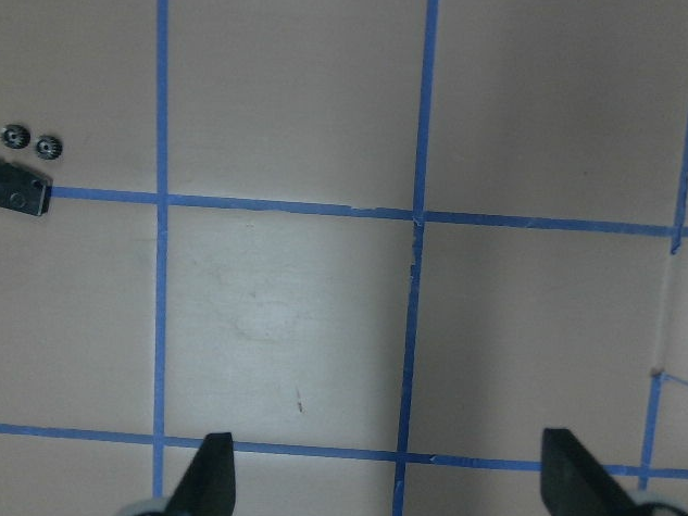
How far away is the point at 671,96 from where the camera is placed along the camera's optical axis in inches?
17.95

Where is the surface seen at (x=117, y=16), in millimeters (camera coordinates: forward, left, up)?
(455, 204, 218)

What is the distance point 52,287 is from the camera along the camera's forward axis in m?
0.485

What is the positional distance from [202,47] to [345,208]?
0.194 m

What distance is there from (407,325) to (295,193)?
0.165 metres

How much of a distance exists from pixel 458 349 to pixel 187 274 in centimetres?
27.0

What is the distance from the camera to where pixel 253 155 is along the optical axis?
1.535 ft

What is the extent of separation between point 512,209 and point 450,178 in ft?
0.212

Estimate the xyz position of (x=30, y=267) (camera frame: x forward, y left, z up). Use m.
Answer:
(0.483, 0.300, -0.009)

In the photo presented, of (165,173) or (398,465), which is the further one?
(398,465)

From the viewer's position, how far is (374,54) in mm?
455

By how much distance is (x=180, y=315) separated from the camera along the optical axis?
48.7 centimetres

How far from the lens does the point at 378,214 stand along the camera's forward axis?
1.550 feet

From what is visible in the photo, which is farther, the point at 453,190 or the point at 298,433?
the point at 298,433

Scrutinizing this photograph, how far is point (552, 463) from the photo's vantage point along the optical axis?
0.137 meters

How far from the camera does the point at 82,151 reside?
0.469 meters

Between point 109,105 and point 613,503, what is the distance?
489mm

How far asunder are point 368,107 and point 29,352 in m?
0.404

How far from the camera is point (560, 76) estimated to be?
45.6 centimetres

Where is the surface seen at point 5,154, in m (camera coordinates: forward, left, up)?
(0.471, 0.316, 0.097)
